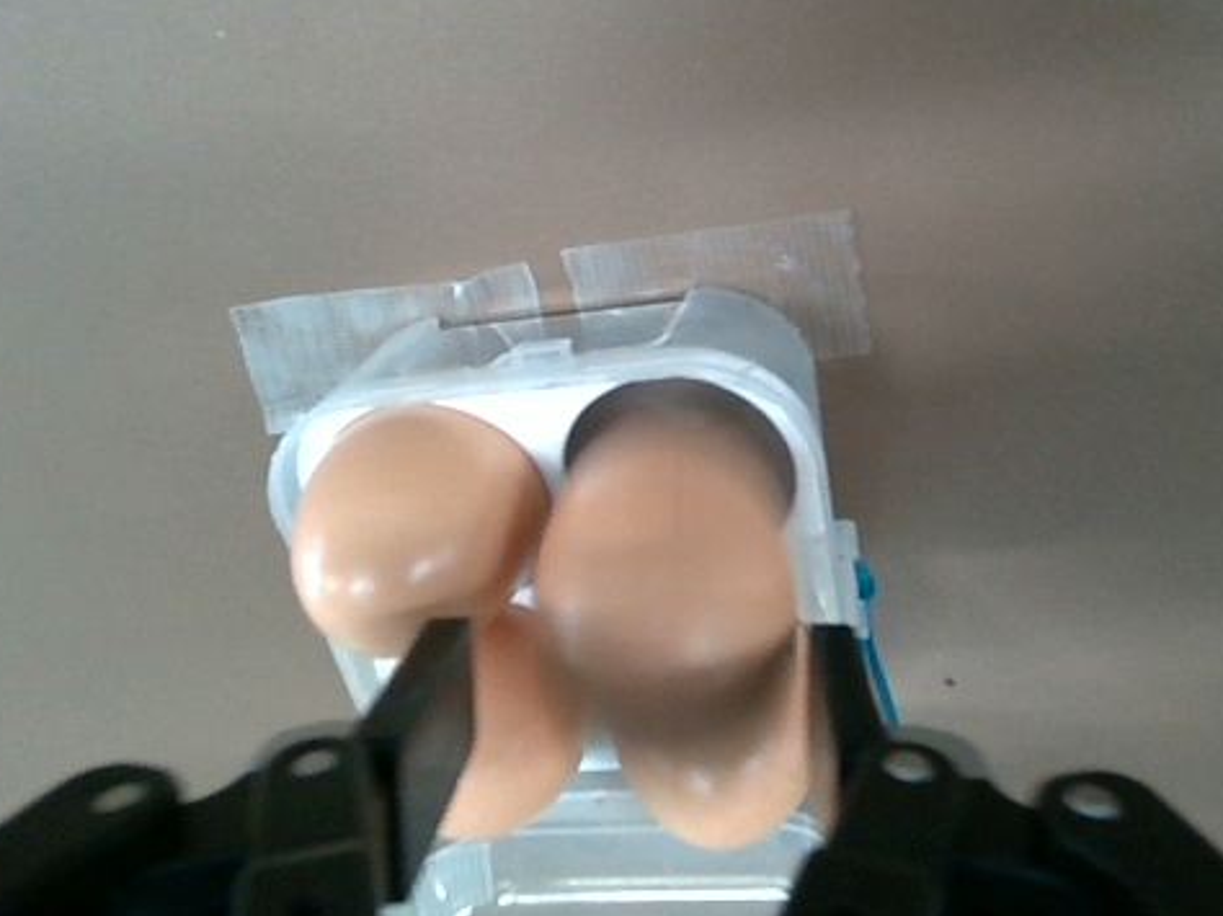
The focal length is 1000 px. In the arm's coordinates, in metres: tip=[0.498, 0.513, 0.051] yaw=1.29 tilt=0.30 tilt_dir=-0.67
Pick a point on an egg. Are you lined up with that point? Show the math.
Egg: pixel (666, 630)
Where the gripper would land: (645, 674)
Gap right in the picture ≈ 0.006 m
Gap up in the picture ≈ 0.019 m
Picture right, in the arm's axes = (cos(yaw), sin(yaw)) = (cos(1.29), sin(1.29)) = (0.277, 0.961)
Picture up, in the arm's axes = (-sin(yaw), cos(yaw)) = (-0.961, 0.277)
Move = gap right × picture right + gap up × picture up = 0.006 × (0.277, 0.961) + 0.019 × (-0.961, 0.277) = (-0.017, 0.011) m
Target = tip + move = (0.498, 0.513) + (-0.017, 0.011) = (0.481, 0.524) m
Length of the move = √((-0.017)² + 0.011²) = 0.02025 m
Lined up (within 0.02 m)? 0.02025 ≥ 0.02, so no
